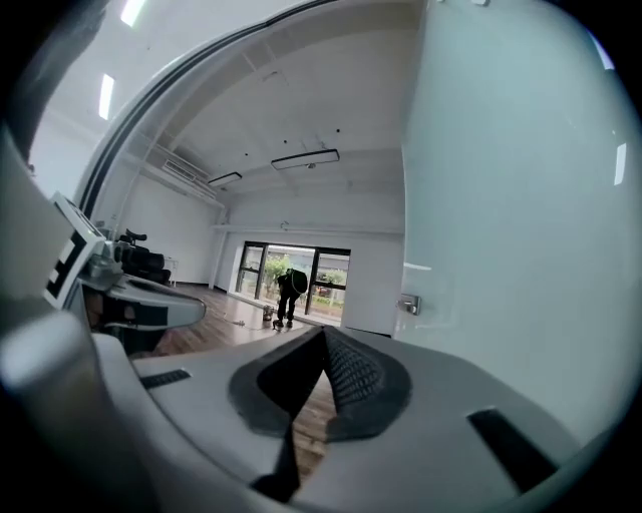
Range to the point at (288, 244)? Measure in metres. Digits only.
4.04
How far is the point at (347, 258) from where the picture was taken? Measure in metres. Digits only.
3.50
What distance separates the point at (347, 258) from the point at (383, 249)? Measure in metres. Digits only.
0.86
